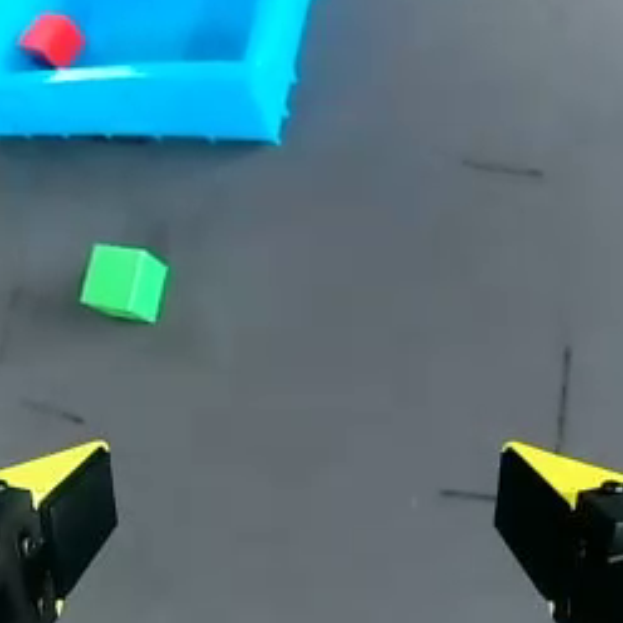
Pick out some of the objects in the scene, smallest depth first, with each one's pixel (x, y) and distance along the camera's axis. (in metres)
green cube: [119, 282], 0.242 m
red cube: [56, 41], 0.299 m

